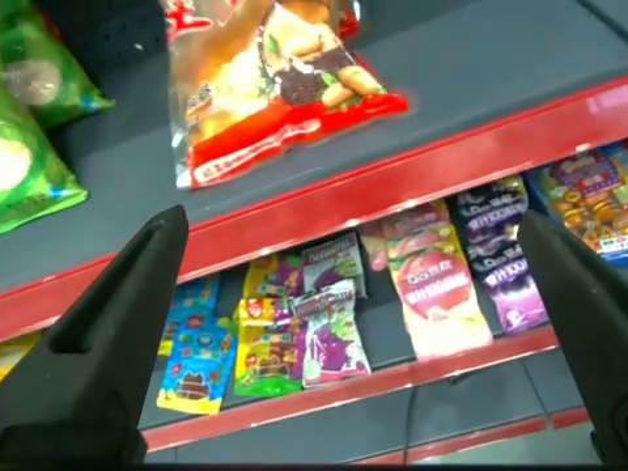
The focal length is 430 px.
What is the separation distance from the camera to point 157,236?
0.108 m

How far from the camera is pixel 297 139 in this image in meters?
0.328

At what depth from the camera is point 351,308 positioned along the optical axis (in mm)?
664

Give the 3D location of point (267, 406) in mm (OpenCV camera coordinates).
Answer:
(-71, 262, 660)

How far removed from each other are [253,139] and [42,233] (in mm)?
217

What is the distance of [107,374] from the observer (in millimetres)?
78

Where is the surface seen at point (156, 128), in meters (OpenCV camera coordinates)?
(-0.153, -0.103, 0.427)

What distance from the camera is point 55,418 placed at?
65mm

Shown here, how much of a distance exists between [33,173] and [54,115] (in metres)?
0.121

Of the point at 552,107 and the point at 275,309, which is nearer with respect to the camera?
the point at 552,107

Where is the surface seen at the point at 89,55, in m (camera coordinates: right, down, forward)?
(-0.260, -0.208, 0.511)

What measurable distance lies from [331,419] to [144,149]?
764mm

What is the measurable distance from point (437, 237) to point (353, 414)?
491mm

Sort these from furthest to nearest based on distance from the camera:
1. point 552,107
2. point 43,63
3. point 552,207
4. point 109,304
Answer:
point 552,207 → point 43,63 → point 552,107 → point 109,304

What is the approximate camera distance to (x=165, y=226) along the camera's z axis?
11.2cm

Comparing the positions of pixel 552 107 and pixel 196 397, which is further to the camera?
pixel 196 397

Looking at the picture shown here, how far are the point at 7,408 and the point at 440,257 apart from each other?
0.636 metres

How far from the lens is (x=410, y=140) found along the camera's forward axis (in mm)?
301

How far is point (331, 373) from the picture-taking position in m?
0.640

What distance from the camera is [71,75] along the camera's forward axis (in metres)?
0.466

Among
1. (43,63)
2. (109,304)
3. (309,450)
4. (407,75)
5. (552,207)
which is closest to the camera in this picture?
(109,304)

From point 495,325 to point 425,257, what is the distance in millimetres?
138
